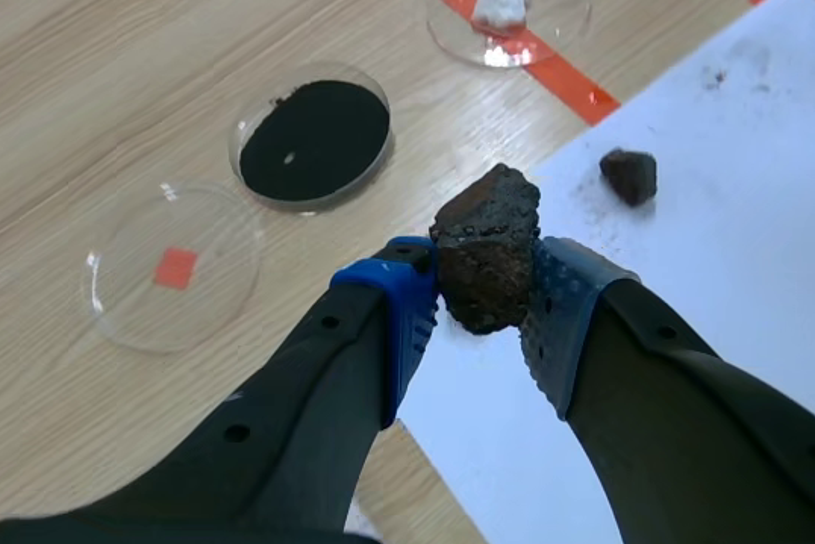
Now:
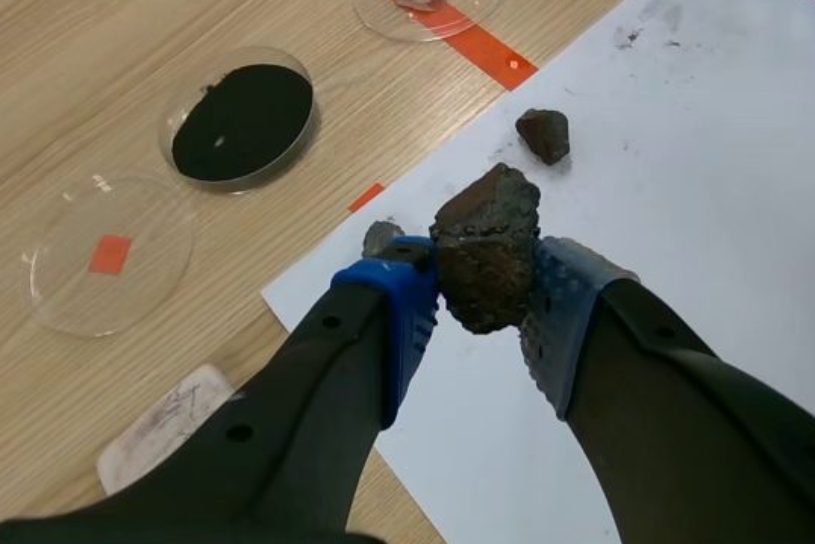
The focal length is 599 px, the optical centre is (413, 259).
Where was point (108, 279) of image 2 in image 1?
[172, 294]
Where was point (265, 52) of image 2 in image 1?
[337, 67]
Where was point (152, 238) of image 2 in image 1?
[218, 254]
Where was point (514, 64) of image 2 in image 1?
[592, 98]
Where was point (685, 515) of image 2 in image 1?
on the gripper
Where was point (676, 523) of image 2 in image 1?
on the gripper
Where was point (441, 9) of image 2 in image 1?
[521, 36]
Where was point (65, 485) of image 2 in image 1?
hidden
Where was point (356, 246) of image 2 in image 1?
hidden
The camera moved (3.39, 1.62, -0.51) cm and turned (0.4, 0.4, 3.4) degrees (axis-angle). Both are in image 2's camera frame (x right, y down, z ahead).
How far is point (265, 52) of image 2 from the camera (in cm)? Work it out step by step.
In image 1: (337, 67)
Lens distortion: small
Without the rotation = (337, 67) rotated by (-0.4, -0.4, -3.4) degrees = (322, 76)
Disparity in x = 322 - 265 = 57 px
Pixels from centre = 322 - 413 = -91 px
Depth = (focal length · move right - pixels from centre · move ahead) / disparity = (599 · 3.39 - (-91) · (-0.51)) / 57 = (2030.61 - 46.41) / 57 = 1984.2 / 57 = 34.8 cm
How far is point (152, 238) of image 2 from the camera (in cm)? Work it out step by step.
In image 1: (218, 254)
Lens distortion: small
Without the rotation = (218, 254) rotated by (-0.4, -0.4, -3.4) degrees = (214, 270)
Disparity in x = 214 - 152 = 62 px
Pixels from centre = 214 - 413 = -199 px
Depth = (focal length · move right - pixels from centre · move ahead) / disparity = (599 · 3.39 - (-199) · (-0.51)) / 62 = (2030.61 - 101.49) / 62 = 1929.12 / 62 = 31.1 cm
